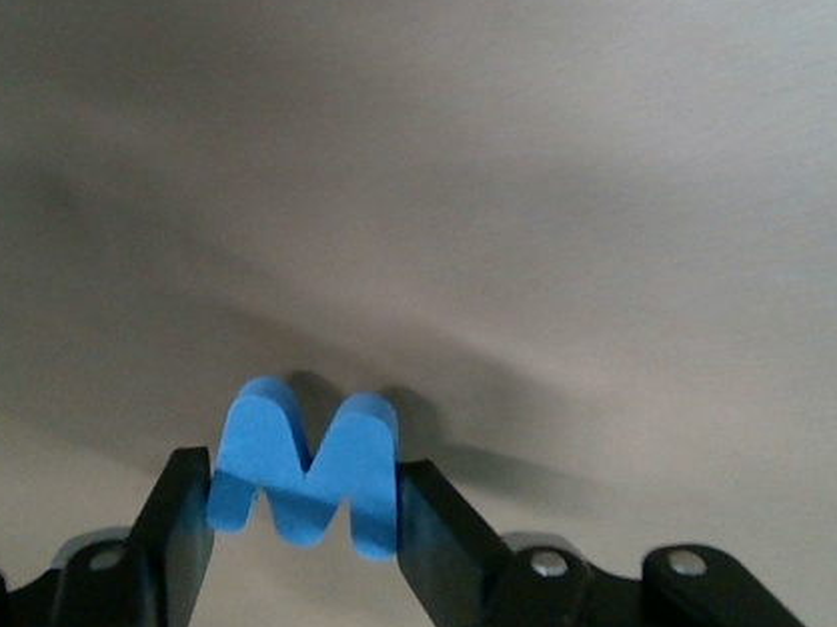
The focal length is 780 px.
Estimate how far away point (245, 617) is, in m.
0.19
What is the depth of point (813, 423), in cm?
14.6
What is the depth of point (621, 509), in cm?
15.9
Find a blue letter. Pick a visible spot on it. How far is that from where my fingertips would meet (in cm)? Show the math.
Where the fingertips would meet: pixel (310, 483), depth ~ 16.4 cm
Blue letter: pixel (265, 457), depth ~ 13.9 cm
Forward = object depth - fingertip depth = 13.9 - 16.4 = -2.5 cm
Right of the fingertips ~ -0.6 cm
Down from the fingertips ~ -1.4 cm
Total distance = sqrt(forward**2 + right**2 + down**2) = sqrt((-2.5)**2 + (-0.6)**2 + (-1.4)**2) = 2.9 cm
